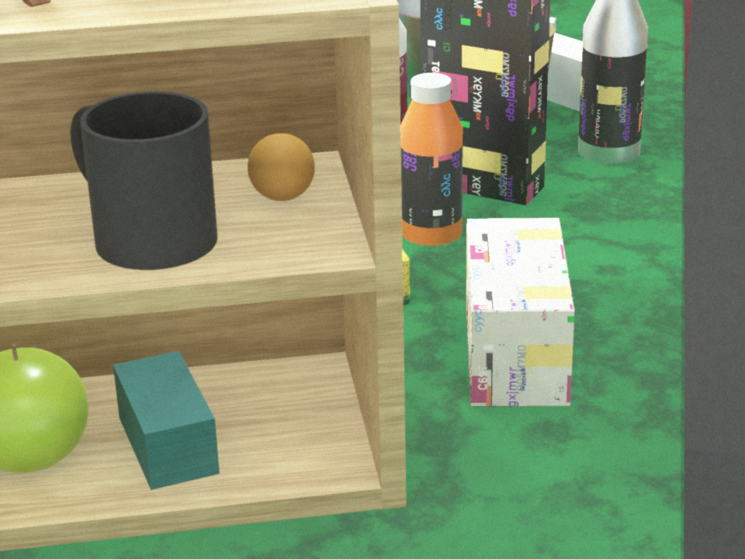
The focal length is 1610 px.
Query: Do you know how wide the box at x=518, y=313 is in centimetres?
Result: 6.8 centimetres
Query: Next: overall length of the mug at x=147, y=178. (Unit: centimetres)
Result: 10.3 centimetres
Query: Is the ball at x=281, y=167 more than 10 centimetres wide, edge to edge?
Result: No
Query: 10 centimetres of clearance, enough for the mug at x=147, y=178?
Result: Yes
